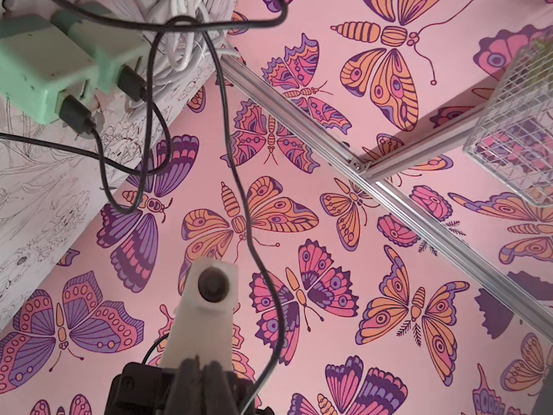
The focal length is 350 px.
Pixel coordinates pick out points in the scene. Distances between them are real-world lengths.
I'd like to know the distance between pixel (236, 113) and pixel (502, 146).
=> 18.9 in.
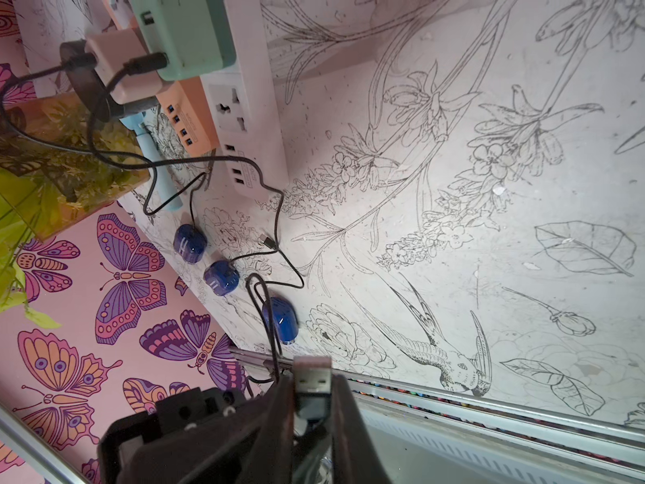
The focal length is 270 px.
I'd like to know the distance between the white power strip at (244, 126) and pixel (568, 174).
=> 8.3 in.
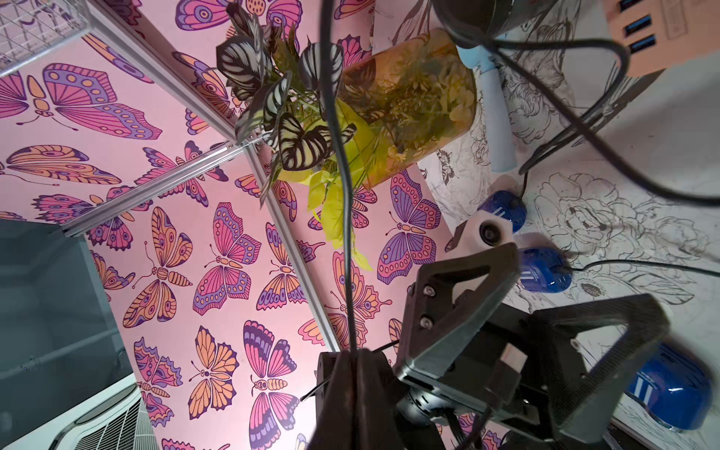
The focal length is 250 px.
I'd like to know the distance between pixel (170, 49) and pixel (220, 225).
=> 16.8 in.
